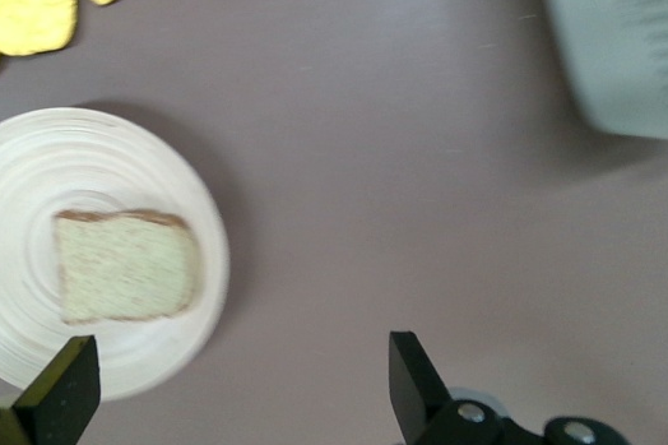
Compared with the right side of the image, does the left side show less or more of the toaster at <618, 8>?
Less.

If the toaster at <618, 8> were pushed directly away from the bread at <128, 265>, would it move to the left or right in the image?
Right.

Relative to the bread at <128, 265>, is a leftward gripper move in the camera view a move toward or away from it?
Toward.

